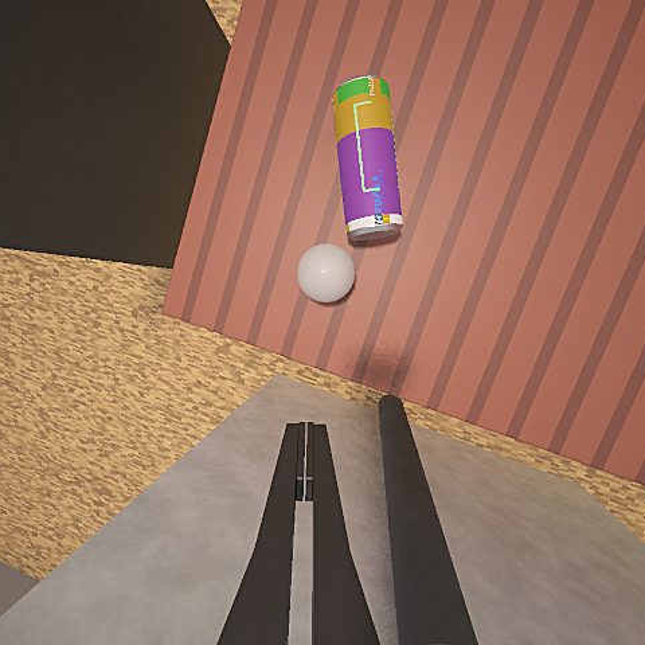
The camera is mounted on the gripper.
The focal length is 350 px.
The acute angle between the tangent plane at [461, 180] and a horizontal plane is 0°.
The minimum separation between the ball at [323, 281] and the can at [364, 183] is 13 mm.
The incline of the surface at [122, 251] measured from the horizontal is 90°.
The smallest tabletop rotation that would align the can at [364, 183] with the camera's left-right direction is 83°.
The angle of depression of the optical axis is 81°.
